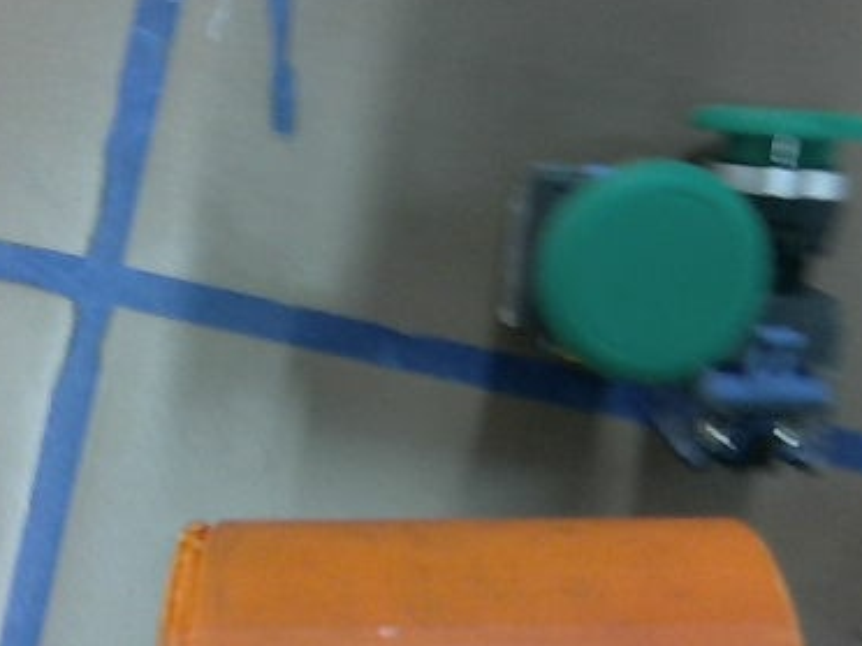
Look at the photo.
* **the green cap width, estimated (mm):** 40
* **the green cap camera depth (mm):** 181
